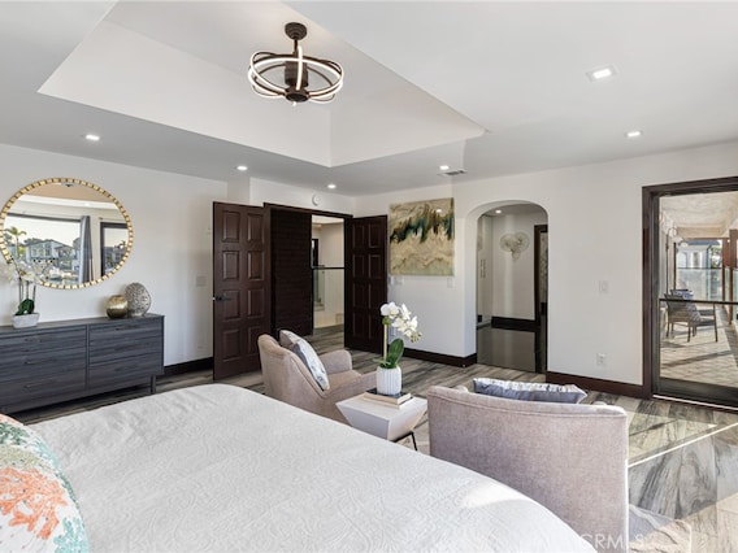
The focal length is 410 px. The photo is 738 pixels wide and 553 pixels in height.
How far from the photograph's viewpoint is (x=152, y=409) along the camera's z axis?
184 cm

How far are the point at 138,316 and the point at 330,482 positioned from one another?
3.94 metres

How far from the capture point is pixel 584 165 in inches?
172

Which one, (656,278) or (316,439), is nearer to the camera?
(316,439)

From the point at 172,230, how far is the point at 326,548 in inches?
188

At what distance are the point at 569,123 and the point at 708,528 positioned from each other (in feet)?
8.86

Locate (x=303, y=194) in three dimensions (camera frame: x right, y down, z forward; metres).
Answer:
(-0.92, -1.16, 5.78)

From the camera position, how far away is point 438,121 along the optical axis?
3.72 meters

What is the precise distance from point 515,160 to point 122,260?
435 cm

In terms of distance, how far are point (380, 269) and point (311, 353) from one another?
127 inches

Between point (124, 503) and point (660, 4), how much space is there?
2.71 m

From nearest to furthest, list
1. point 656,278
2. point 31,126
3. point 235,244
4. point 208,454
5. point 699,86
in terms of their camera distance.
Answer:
1. point 208,454
2. point 699,86
3. point 31,126
4. point 656,278
5. point 235,244

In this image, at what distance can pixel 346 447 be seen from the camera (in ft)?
4.67

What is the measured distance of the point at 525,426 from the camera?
1.60 meters

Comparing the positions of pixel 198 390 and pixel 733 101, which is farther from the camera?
pixel 733 101

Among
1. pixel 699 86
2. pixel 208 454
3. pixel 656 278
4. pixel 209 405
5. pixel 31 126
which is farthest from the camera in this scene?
pixel 656 278

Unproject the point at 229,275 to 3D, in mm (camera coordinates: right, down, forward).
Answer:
(-1668, -7, 4905)

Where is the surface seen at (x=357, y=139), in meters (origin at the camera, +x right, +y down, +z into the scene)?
(-0.12, -1.46, 4.35)

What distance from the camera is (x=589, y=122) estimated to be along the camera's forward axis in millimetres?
3107

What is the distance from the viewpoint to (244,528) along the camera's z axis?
0.99 metres

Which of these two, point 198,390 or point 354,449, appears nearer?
point 354,449

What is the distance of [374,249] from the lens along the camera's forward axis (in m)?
6.21

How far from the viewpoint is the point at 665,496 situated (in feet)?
7.76
